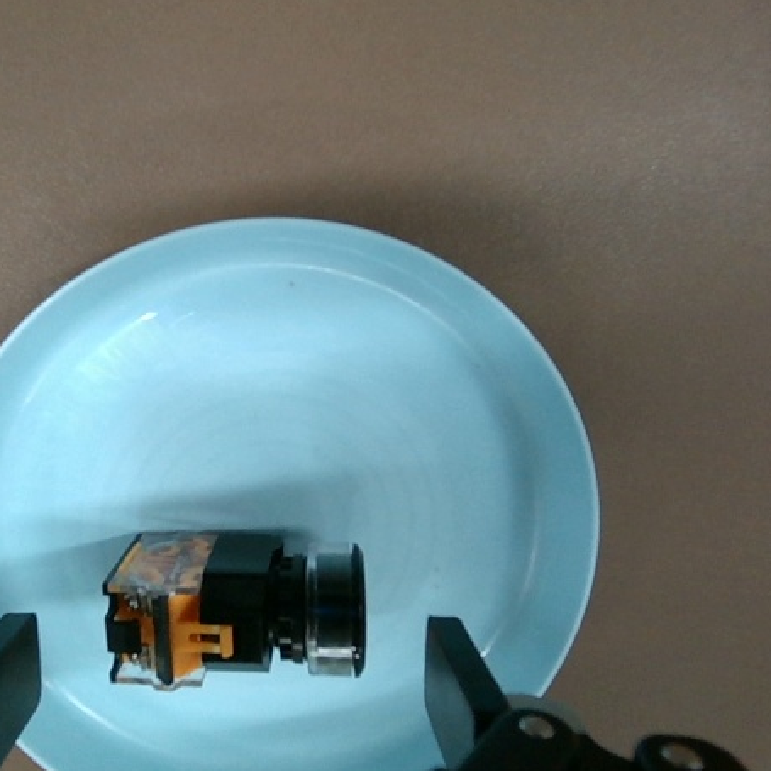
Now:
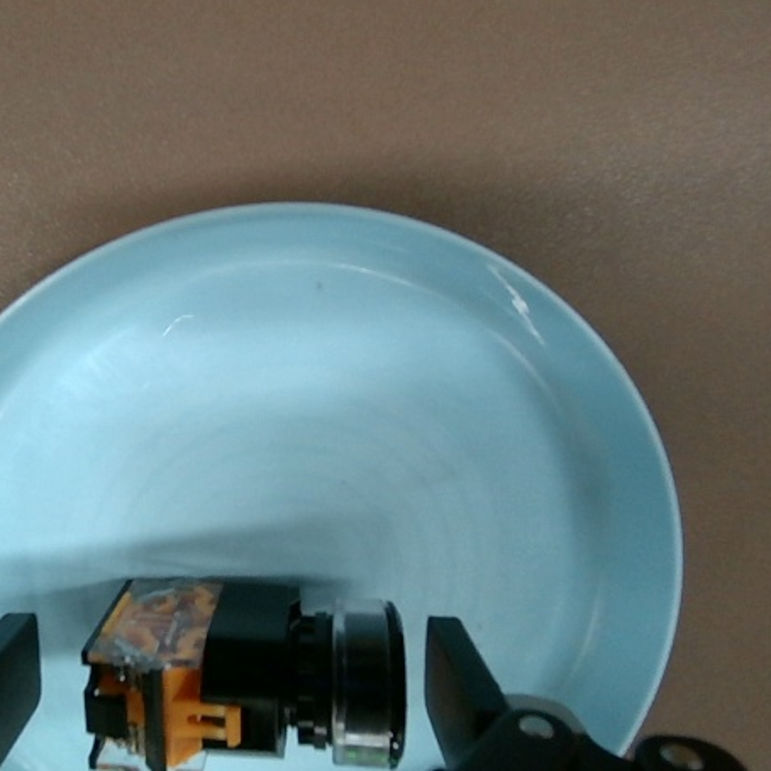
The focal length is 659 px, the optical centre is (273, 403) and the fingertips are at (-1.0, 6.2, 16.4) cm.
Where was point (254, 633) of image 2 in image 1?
[242, 569]
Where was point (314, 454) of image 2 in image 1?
[292, 425]
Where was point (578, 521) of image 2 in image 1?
[516, 482]
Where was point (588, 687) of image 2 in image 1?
[527, 620]
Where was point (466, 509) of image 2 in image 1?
[422, 470]
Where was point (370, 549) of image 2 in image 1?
[340, 504]
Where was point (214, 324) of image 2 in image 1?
[206, 317]
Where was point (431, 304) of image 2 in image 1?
[388, 299]
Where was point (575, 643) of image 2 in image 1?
[516, 586]
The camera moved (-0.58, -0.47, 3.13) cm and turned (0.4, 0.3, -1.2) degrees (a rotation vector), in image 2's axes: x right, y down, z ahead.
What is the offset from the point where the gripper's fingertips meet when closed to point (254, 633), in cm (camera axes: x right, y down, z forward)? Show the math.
In image 1: (242, 569)
Lens distortion: small
Without the rotation = (242, 569) rotated by (-0.4, -0.3, 1.2) degrees = (235, 573)
Disparity in y = 573 - 633 = -60 px
Pixels from centre = 573 - 403 = 170 px
Depth = (focal length * move down - pixels from centre * move ahead) / disparity = (659 * (-0.47) - 170 * 3.13) / (-60) = (-309.73 - 532.1) / (-60) = -841.83 / (-60) = 14.0 cm
Right of the camera = (x - centre x) * depth / focal length = (254 - 273) * 14.0 / 659 = -0.4 cm
Down from the camera = (y - centre y) * depth / focal length = (633 - 403) * 14.0 / 659 = 4.9 cm
From the fingertips = (right, down, depth) - fingertips = (-0.4, 4.9, 14.0) - (-1.0, 6.2, 16.4) = (0.6, -1.3, -2.4) cm
Would closing now pinch that exact spot? maybe
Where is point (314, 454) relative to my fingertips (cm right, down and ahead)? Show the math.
In image 1: (292, 425)
Lens distortion: small
Without the rotation = (292, 425) rotated by (-0.4, -0.3, 1.2) degrees = (288, 430)
Disparity in x = 288 - 314 = -26 px
Pixels from centre = 288 - 273 = 15 px
Depth = (focal length * move right - pixels from centre * move ahead) / disparity = (659 * (-0.58) - 15 * 3.13) / (-26) = (-382.22 - 46.95) / (-26) = -429.17 / (-26) = 16.5 cm
Right of the camera = (x - centre x) * depth / focal length = (314 - 273) * 16.5 / 659 = 1.0 cm
Down from the camera = (y - centre y) * depth / focal length = (454 - 403) * 16.5 / 659 = 1.3 cm
From the fingertips = (right, down, depth) - fingertips = (1.0, 1.3, 16.5) - (-1.0, 6.2, 16.4) = (2.0, -4.9, 0.1) cm
Would closing now pinch that exact spot? no
